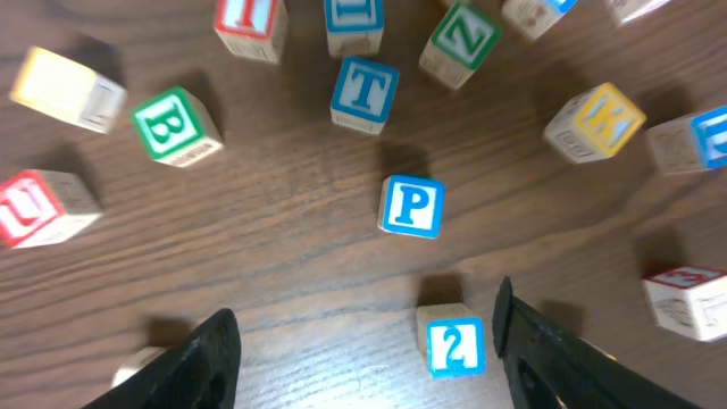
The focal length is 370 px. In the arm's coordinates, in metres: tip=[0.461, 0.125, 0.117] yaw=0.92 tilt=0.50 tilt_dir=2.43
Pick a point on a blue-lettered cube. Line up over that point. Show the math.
Blue-lettered cube: pixel (367, 84)
Going straight down, the gripper lands at: (352, 275)
Error right in the picture ≈ 0.006 m
Error up in the picture ≈ 0.103 m
Picture right, in the arm's axes = (cos(yaw), sin(yaw)) = (cos(0.92), sin(0.92)) = (0.606, 0.796)
Picture up, in the arm's axes = (-sin(yaw), cos(yaw)) = (-0.796, 0.606)
Move = error right · picture right + error up · picture up = 0.006 · (0.606, 0.796) + 0.103 · (-0.796, 0.606) = (-0.078, 0.067) m
Goal = tip + move = (0.461, 0.125) + (-0.078, 0.067) = (0.383, 0.192) m
Length of the move = √((-0.078)² + 0.067²) = 0.103 m
Already lined up (within 0.02 m)? 0.103 ≥ 0.02, so no
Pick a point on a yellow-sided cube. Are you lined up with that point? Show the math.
Yellow-sided cube: pixel (599, 119)
Going straight down, the gripper lands at: (352, 275)
Error right in the picture ≈ 0.132 m
Error up in the picture ≈ 0.088 m
Picture right, in the arm's axes = (cos(yaw), sin(yaw)) = (cos(0.92), sin(0.92)) = (0.606, 0.796)
Picture up, in the arm's axes = (-sin(yaw), cos(yaw)) = (-0.796, 0.606)
Move = error right · picture right + error up · picture up = 0.132 · (0.606, 0.796) + 0.088 · (-0.796, 0.606) = (0.010, 0.158) m
Goal = tip + move = (0.461, 0.125) + (0.010, 0.158) = (0.471, 0.283) m
Length of the move = √(0.010² + 0.158²) = 0.158 m
Lined up (within 0.02 m)? 0.158 ≥ 0.02, so no
